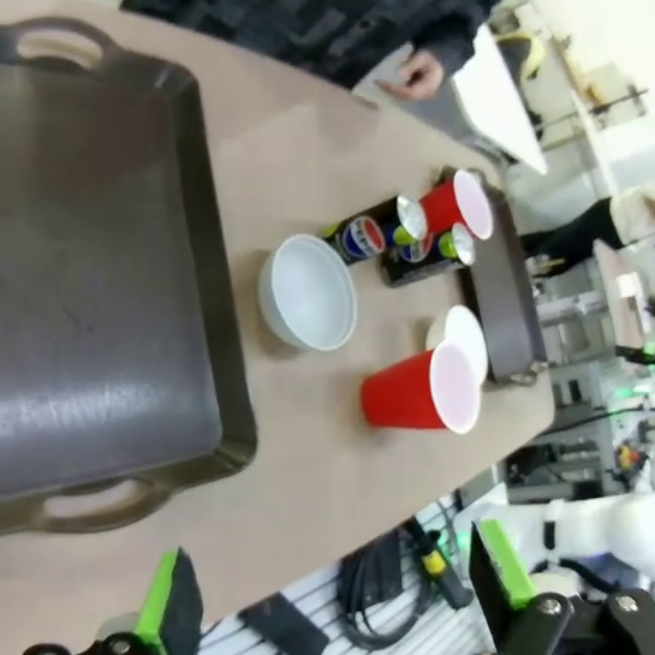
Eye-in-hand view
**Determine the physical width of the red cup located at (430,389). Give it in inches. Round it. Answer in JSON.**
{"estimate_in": 3}

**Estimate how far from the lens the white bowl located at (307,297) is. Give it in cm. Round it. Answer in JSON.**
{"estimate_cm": 54}

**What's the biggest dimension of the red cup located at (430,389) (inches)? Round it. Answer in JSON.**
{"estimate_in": 5}

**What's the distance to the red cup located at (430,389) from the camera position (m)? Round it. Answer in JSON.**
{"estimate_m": 0.50}

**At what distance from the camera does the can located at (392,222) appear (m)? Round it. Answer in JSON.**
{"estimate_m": 0.56}

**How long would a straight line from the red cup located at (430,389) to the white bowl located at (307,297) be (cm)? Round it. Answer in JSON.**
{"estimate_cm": 16}

